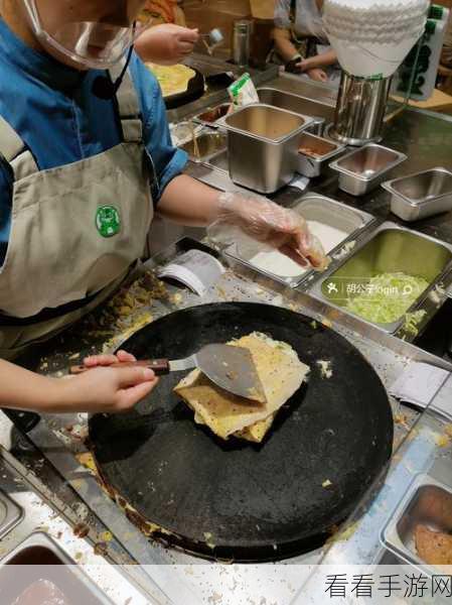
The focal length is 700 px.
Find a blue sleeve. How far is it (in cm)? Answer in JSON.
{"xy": [156, 127], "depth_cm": 106.8}
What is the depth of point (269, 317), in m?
1.095
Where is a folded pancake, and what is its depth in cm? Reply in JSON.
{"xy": [241, 408], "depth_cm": 94.3}
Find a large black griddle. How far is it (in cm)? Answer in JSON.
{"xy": [238, 469], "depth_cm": 90.7}
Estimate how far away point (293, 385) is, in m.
0.964
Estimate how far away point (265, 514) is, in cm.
86.4
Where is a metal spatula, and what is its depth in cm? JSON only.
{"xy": [211, 365], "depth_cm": 97.4}
